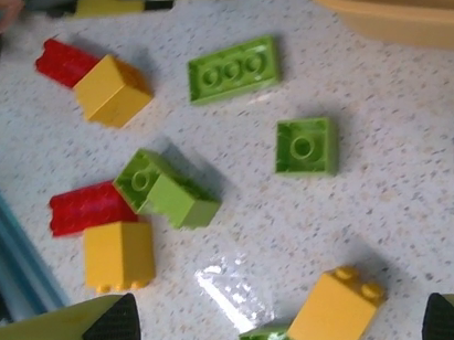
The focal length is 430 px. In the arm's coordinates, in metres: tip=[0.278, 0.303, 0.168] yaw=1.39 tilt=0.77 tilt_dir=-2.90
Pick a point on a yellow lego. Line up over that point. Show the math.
Yellow lego: at (338, 320)
Where the gripper would land: (387, 278)
Error right in the picture ≈ -0.021 m
Error up in the picture ≈ -0.018 m
Picture right, in the arm's axes = (cos(yaw), sin(yaw)) = (cos(1.39), sin(1.39)) = (0.180, 0.984)
Picture up, in the arm's axes = (-sin(yaw), cos(yaw)) = (-0.984, 0.180)
Move = error right * picture right + error up * picture up = -0.021 * (0.180, 0.984) + (-0.018) * (-0.984, 0.180) = (0.014, -0.024) m
Target = tip + move = (0.278, 0.303) + (0.014, -0.024) = (0.292, 0.279) m
Distance to move = sqrt(0.014^2 + (-0.024)^2) = 0.028 m
Lined up before moving (within 0.02 m)? 0.028 >= 0.02, so no
